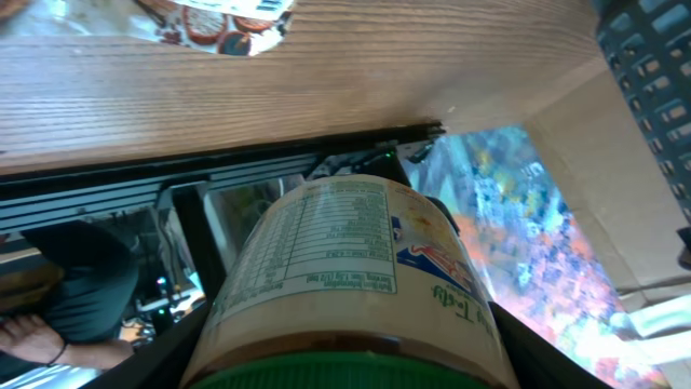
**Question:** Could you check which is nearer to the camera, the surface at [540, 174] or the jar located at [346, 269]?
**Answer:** The jar located at [346, 269].

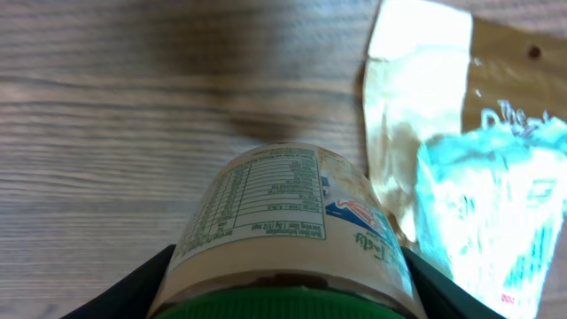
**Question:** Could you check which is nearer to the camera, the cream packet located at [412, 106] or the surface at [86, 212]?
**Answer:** The cream packet located at [412, 106].

